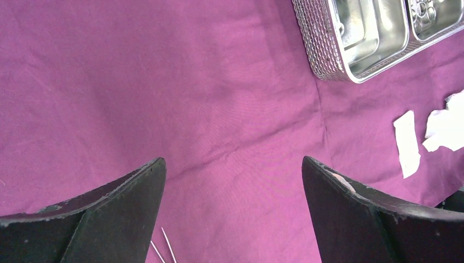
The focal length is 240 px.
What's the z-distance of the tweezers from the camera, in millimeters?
About 285 millimetres
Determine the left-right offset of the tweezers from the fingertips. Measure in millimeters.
Left: 84 millimetres
